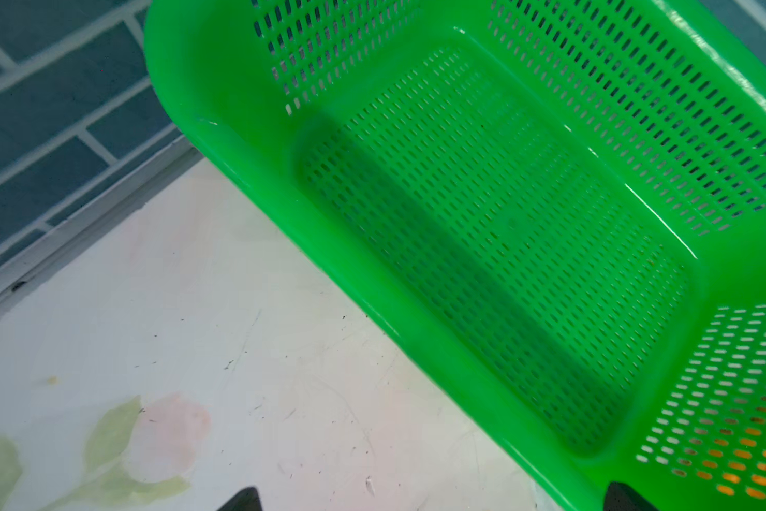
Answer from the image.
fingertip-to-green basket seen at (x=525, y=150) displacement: Right: 0.079 m / up: 0.058 m / forward: 0.239 m.
